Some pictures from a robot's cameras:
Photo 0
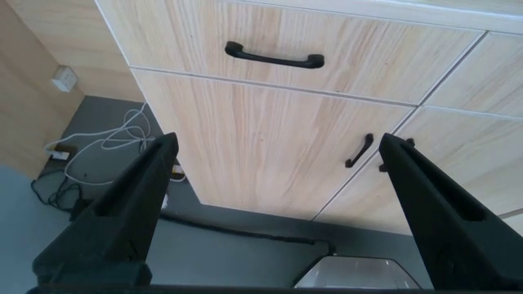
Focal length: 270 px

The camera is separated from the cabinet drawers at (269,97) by 48.1 centimetres.
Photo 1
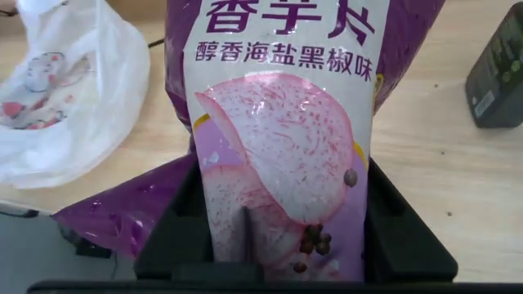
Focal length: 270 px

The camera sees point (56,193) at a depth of 35.0 centimetres.
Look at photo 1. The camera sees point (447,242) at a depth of 23.6 centimetres.
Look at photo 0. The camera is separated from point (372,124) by 50.7 centimetres.
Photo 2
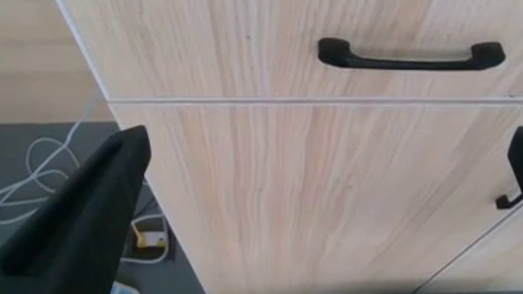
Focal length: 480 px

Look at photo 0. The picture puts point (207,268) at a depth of 107.3 centimetres.
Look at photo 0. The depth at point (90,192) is 116.7 centimetres.
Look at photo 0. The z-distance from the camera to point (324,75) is 41.9 centimetres.
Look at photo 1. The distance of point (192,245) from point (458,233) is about 26.4 centimetres.
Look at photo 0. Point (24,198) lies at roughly 115.5 centimetres from the camera.
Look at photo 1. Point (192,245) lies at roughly 7.2 centimetres from the camera.
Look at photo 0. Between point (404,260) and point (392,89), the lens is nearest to point (392,89).
